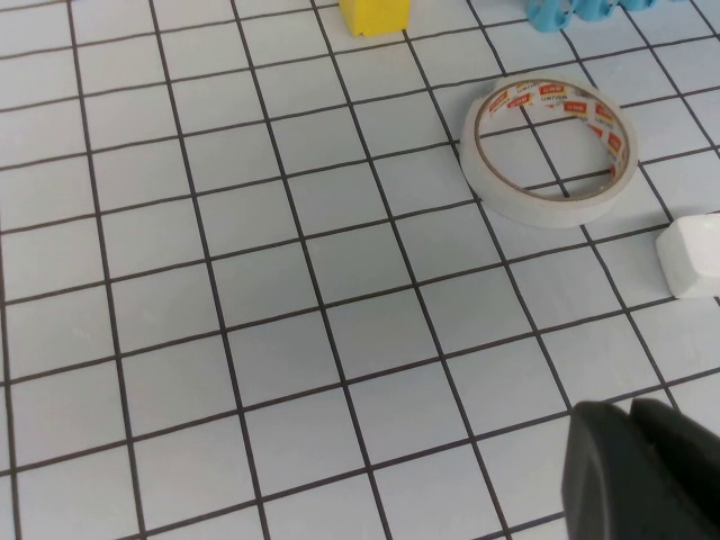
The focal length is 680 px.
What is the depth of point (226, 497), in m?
0.30
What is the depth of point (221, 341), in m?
0.34
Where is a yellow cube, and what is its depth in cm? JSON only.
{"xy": [371, 17], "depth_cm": 43.7}
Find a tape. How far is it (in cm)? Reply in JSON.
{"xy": [574, 98], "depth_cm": 41.1}
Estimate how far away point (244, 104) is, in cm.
41.8
